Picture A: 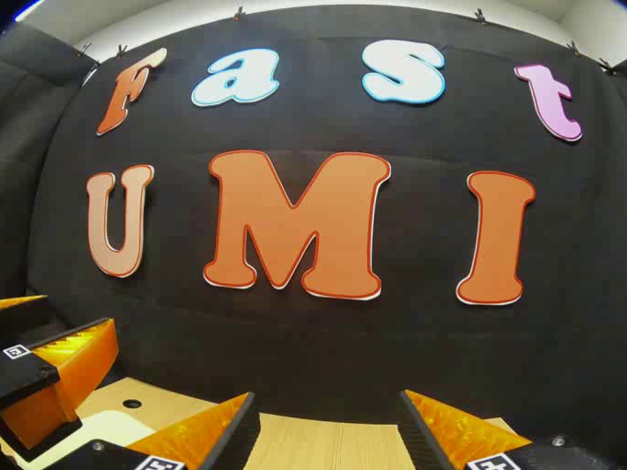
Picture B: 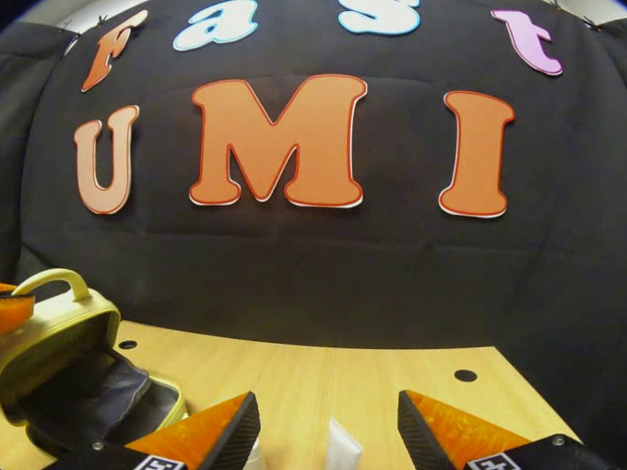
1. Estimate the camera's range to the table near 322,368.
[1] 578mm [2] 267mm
1
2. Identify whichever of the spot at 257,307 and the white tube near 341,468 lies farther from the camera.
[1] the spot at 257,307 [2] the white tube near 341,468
1
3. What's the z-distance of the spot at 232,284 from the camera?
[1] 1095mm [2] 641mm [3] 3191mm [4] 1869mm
2
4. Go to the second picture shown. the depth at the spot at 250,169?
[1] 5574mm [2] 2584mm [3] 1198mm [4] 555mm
4
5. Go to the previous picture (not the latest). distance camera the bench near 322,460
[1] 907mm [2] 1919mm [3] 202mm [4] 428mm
4
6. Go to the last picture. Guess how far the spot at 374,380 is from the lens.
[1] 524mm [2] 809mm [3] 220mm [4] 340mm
1
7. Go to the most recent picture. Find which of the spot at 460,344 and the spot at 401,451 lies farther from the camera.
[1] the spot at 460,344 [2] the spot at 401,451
1
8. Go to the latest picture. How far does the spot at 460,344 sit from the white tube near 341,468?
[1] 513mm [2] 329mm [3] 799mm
1
